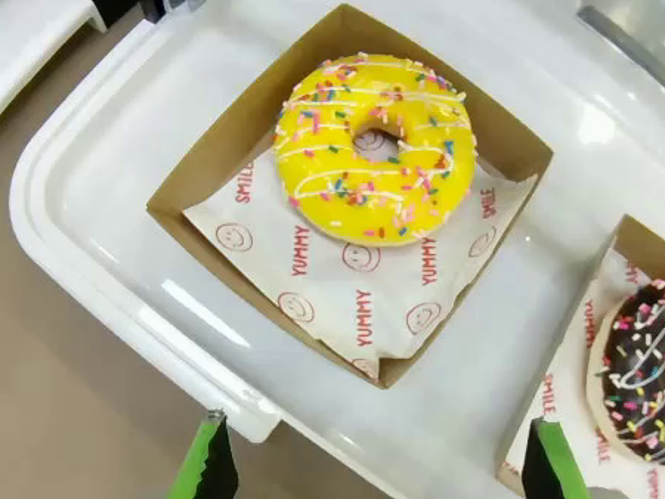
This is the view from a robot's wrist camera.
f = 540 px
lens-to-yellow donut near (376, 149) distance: 25.6 centimeters
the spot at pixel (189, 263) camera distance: 24.7 centimeters
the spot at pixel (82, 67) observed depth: 27.2 centimeters
